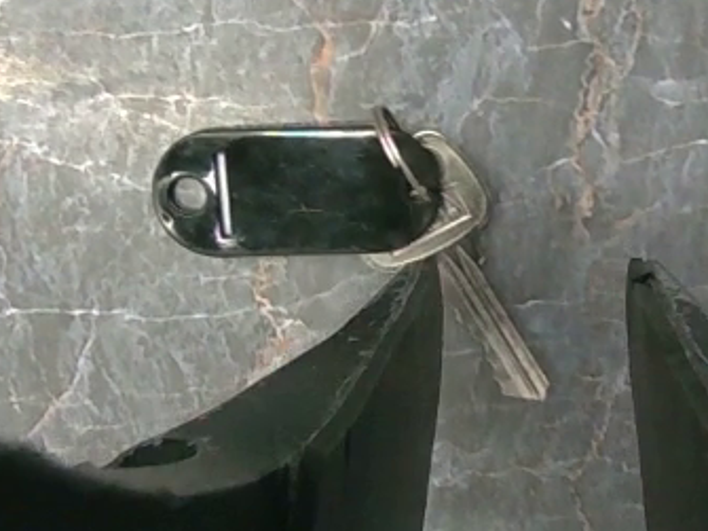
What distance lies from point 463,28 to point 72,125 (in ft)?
0.221

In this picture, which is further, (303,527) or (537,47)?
(537,47)

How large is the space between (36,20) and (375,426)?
0.338ft

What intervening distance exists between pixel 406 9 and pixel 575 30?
29 millimetres

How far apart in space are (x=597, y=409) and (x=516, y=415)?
15 mm

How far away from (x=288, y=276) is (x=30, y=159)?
0.154ft

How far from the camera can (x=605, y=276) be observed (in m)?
0.160

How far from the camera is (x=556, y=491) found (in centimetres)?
17.3

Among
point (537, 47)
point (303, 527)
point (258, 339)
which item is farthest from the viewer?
point (258, 339)

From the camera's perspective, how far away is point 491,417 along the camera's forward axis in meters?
0.170

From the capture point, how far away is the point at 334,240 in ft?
0.528

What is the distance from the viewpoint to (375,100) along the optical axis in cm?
15.6

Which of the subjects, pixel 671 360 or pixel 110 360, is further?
pixel 110 360

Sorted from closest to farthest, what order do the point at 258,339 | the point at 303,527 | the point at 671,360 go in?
1. the point at 303,527
2. the point at 671,360
3. the point at 258,339

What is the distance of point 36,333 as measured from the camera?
175 mm

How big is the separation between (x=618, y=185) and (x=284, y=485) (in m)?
0.106

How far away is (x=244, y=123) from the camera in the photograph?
0.160 meters

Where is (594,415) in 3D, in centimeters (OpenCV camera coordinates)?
(4.5, 2.8, 16.8)

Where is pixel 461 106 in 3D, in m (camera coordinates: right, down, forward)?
(0.019, -0.027, 0.155)

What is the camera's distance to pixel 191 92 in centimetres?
16.0

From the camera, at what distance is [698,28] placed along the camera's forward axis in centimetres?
14.6

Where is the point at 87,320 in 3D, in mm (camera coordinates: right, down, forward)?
(-45, 9, 173)
